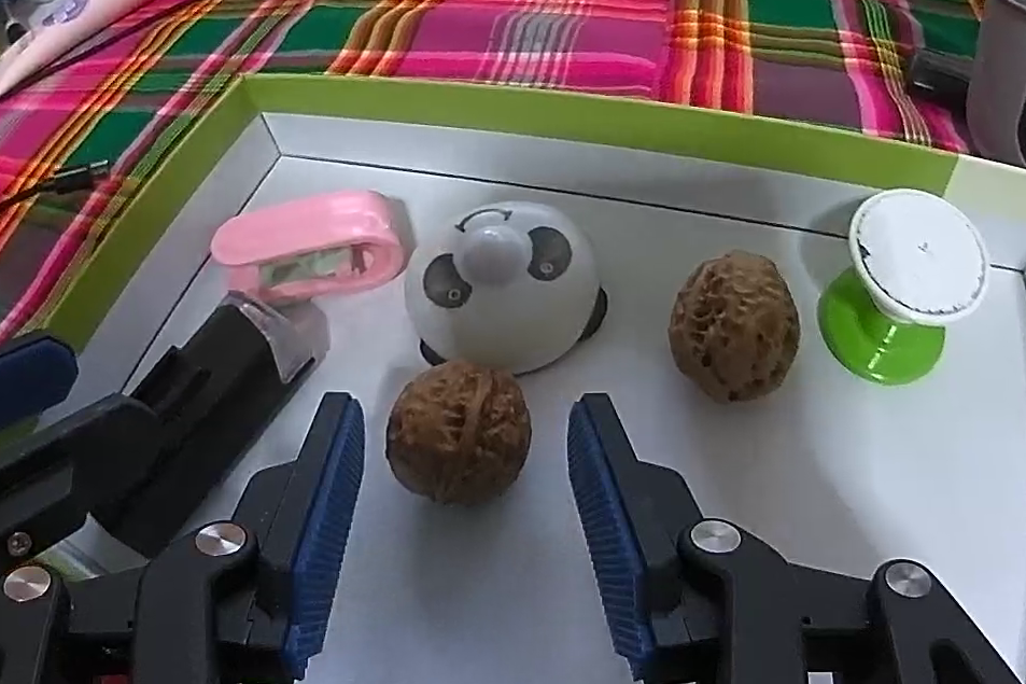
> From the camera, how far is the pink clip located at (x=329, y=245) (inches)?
6.2 inches
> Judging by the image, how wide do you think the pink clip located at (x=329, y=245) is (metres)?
0.025 metres
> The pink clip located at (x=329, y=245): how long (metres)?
0.044 metres
